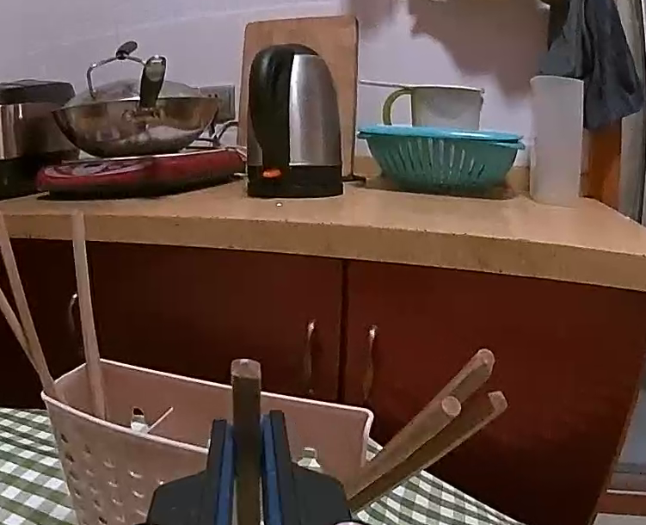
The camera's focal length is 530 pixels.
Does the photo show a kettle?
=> Yes
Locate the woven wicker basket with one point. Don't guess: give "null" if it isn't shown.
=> null
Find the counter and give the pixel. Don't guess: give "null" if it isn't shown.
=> (328, 226)
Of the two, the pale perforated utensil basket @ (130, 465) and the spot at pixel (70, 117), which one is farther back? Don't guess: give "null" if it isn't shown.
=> The spot at pixel (70, 117)
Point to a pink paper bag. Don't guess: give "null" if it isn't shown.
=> null
